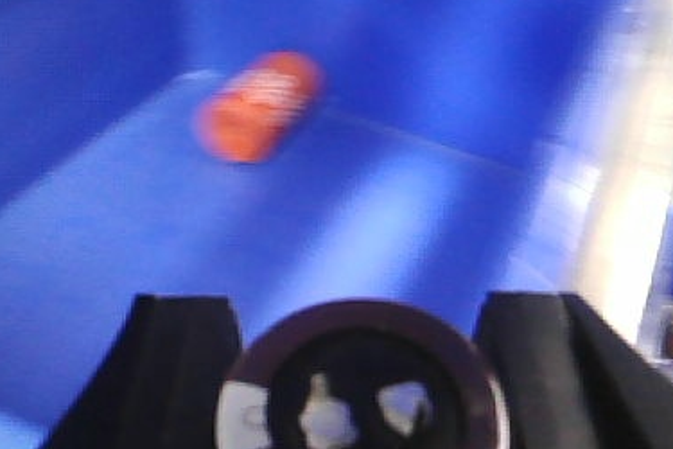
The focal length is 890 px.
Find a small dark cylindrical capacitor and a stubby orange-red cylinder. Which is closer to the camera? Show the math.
Small dark cylindrical capacitor: pixel (365, 426), depth ≈ 8.6 cm
Stubby orange-red cylinder: pixel (261, 105), depth ≈ 55.7 cm
Compare the depths: 8.6 < 55.7
Closer: small dark cylindrical capacitor
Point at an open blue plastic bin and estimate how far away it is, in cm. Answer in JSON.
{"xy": [17, 60], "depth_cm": 46.9}
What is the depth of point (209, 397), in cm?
8.9
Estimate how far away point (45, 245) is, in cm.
48.8
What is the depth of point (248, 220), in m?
0.524
